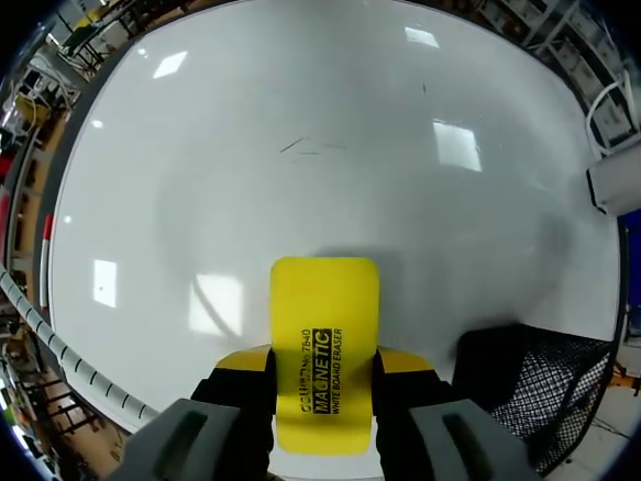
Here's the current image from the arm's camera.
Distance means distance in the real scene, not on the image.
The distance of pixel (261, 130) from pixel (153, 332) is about 7 inches.
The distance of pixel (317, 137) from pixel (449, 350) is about 7 inches.
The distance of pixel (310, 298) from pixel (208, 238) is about 3 inches.
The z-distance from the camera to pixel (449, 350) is 5 inches.
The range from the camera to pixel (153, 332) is 5 inches.
